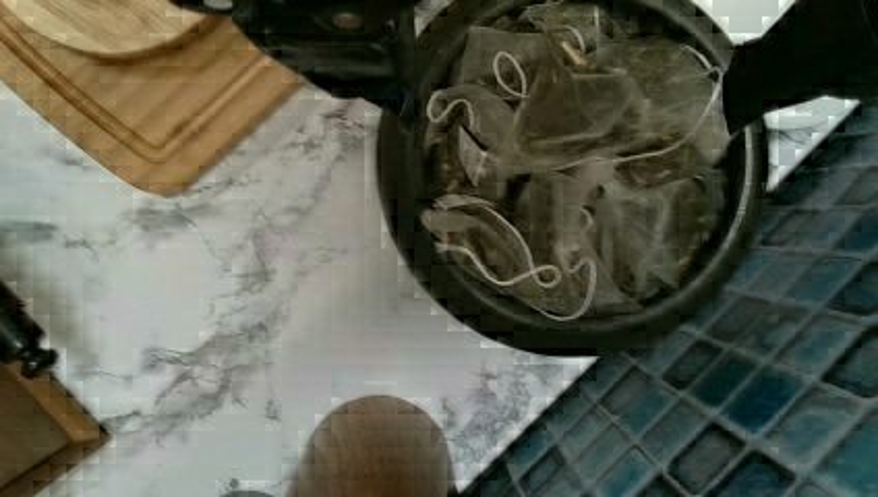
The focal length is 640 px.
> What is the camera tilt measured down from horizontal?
87°
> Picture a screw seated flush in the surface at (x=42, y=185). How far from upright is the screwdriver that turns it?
0°
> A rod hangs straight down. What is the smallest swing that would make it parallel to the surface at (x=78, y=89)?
85°
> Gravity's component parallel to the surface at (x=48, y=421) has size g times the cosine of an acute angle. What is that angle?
10°
